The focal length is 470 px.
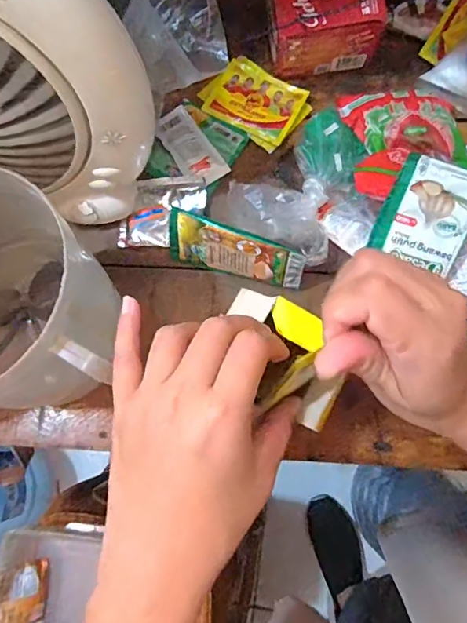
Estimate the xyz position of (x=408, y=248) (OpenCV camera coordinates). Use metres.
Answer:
(0.131, -0.048, 0.350)

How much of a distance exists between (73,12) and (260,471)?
0.785ft

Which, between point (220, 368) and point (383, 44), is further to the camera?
point (383, 44)

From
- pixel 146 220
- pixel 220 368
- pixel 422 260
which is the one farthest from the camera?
pixel 146 220

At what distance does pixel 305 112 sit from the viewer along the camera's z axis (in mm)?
406

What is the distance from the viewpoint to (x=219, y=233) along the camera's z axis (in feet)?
1.108

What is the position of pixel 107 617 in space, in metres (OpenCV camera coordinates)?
(-0.053, 0.127, 0.210)

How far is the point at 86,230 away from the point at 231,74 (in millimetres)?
192

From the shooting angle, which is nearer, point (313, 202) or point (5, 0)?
point (5, 0)

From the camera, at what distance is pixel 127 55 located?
0.253 m

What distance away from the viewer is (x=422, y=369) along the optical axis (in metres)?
0.203

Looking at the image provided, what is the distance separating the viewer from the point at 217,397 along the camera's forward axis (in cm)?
21.6

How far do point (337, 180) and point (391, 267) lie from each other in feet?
0.623

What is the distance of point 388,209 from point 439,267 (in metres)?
0.059

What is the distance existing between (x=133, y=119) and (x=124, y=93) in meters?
0.024

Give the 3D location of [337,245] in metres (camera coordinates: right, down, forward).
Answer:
(0.084, -0.053, 0.378)

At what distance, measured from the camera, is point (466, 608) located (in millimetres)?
322

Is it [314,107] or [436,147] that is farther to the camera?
[314,107]

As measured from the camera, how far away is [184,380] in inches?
8.80

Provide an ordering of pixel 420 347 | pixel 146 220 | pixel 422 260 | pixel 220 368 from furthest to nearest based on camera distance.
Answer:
pixel 146 220, pixel 422 260, pixel 220 368, pixel 420 347

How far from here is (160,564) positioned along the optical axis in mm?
213

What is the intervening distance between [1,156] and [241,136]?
0.644 feet

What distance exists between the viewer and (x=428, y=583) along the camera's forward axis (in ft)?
1.227
